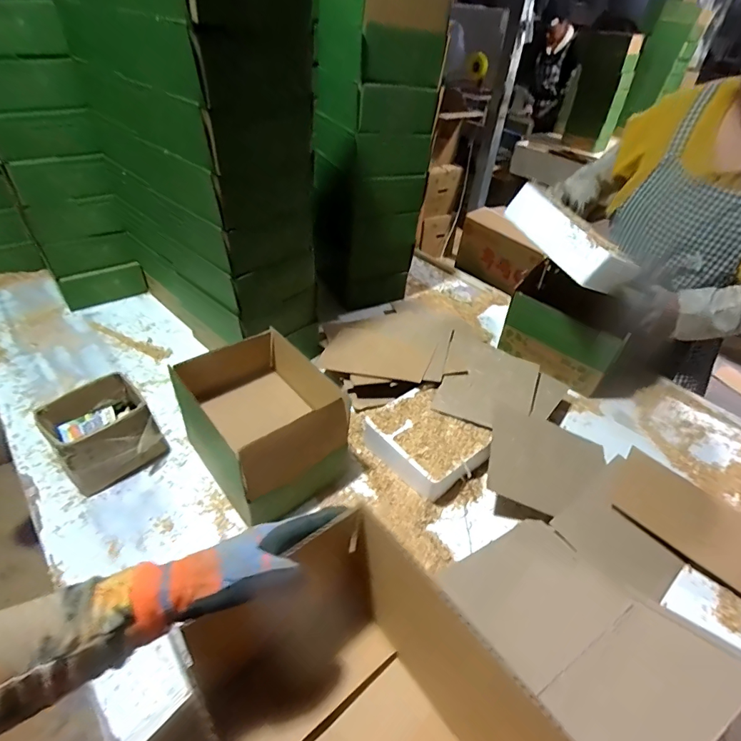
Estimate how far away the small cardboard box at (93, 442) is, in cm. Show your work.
Endpoints: (57, 457), (148, 407)
Real size ≈ 17.6 cm
Size in pixels = √((148 − 57)² + (457 − 407)²) = 104 px
Focal length ≈ 430 px
Distance from the camera = focal length × real size ÷ size in pixels = 430 × 17.6 ÷ 104 = 72.8 cm
